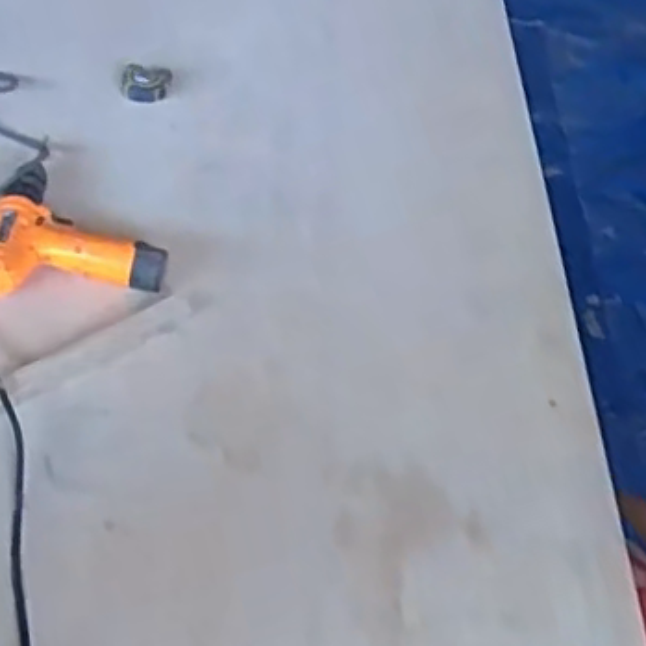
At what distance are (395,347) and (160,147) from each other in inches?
15.60

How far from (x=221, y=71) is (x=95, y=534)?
69.4 cm

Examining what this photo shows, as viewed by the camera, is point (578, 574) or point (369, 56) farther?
point (369, 56)

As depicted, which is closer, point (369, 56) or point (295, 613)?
point (295, 613)

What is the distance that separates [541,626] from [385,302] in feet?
1.248

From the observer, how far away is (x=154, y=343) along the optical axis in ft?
3.431

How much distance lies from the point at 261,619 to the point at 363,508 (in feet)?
0.468

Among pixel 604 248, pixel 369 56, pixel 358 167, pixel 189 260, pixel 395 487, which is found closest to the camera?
pixel 395 487

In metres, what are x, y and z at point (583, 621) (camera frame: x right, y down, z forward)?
(0.220, 0.252, 0.974)

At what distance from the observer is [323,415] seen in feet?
3.407

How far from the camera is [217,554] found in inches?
36.90

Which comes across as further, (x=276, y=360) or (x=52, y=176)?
(x=52, y=176)

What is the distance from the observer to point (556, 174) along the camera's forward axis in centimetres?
267.9

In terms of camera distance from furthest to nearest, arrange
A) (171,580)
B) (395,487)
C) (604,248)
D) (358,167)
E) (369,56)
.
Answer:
(604,248)
(369,56)
(358,167)
(395,487)
(171,580)

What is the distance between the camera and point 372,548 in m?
0.971

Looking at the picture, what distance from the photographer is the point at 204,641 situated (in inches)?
35.00

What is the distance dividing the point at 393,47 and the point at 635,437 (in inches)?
37.93

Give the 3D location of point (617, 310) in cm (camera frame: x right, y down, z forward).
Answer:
(63.1, -3.7, 236.8)

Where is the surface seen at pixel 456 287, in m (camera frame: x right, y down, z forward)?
(0.153, -0.044, 1.248)

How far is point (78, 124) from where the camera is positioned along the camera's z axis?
1268 mm

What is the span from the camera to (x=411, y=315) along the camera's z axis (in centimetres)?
119.2

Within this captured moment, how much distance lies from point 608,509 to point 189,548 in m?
0.402

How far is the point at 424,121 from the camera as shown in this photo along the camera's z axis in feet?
5.000
